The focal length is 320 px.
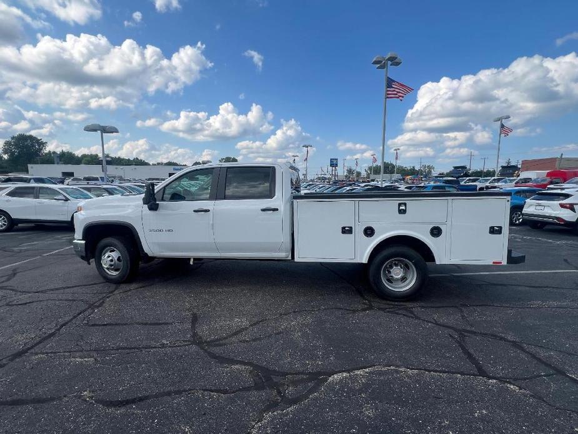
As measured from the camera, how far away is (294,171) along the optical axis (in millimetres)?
5422

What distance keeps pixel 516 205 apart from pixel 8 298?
1587 cm

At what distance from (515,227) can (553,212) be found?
7.37 feet

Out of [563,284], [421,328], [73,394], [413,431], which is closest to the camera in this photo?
[413,431]

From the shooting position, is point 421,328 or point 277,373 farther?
point 421,328

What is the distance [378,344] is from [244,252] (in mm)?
2407

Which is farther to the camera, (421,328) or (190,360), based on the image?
(421,328)

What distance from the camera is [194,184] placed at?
5090 millimetres

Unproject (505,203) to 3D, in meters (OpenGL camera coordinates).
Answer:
(2.94, 0.18, -4.32)

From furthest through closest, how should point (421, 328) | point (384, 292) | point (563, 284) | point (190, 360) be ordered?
point (563, 284) → point (384, 292) → point (421, 328) → point (190, 360)

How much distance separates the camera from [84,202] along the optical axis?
5469 mm

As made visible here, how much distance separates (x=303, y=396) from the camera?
2713 millimetres

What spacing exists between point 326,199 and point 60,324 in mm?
3859

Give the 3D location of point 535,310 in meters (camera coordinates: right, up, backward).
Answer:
(3.47, -1.32, -4.48)

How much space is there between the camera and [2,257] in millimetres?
7875

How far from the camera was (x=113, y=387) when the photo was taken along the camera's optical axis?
2.83 metres

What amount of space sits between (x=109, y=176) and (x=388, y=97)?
62.2 m

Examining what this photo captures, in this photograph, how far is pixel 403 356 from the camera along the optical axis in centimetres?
331

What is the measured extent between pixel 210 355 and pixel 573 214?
40.0 ft

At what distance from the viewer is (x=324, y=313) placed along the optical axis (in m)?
4.35

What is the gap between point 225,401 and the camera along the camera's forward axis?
2656 mm

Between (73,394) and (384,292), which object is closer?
(73,394)

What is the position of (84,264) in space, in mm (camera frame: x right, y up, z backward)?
(-4533, -1047, -7047)
